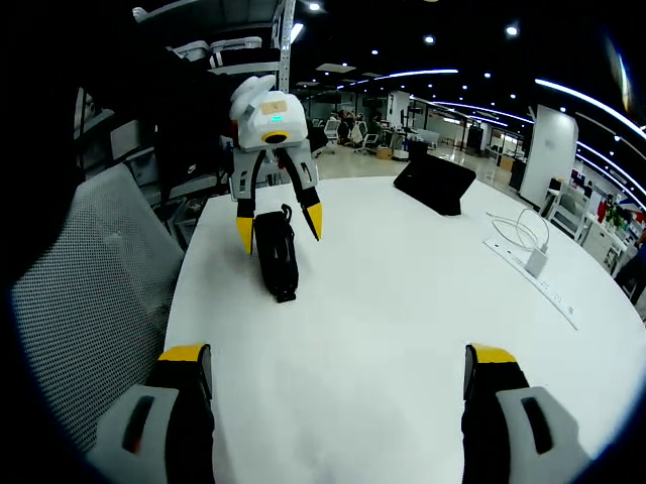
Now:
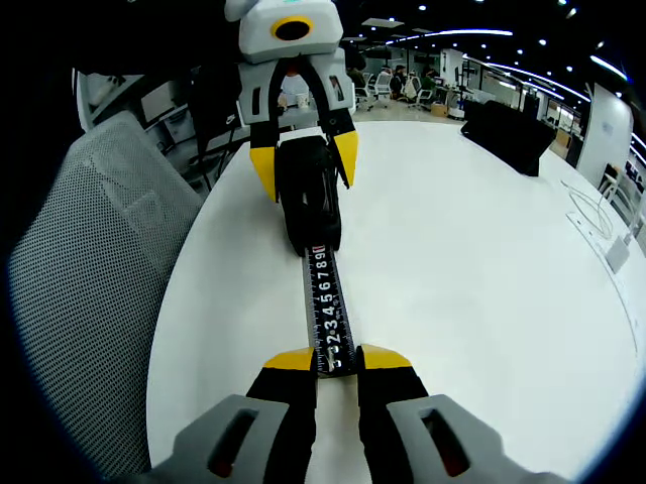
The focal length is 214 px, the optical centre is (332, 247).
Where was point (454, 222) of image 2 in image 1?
[375, 264]
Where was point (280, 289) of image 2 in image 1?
[258, 317]
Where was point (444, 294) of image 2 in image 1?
[366, 312]
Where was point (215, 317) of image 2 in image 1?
[214, 338]
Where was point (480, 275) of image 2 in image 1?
[393, 298]
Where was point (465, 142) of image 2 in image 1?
[397, 194]
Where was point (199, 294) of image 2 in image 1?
[198, 324]
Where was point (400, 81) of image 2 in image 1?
[347, 126]
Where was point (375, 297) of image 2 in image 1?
[321, 317]
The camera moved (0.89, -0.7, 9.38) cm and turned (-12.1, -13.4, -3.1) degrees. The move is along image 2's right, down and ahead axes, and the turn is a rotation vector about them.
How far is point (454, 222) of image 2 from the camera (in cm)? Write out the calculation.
In image 1: (375, 264)
Lens distortion: too large to triangulate
Depth ~ 19.8 cm
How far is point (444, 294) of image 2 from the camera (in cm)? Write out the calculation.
In image 1: (366, 312)
Lens distortion: too large to triangulate
Depth ~ 14.4 cm
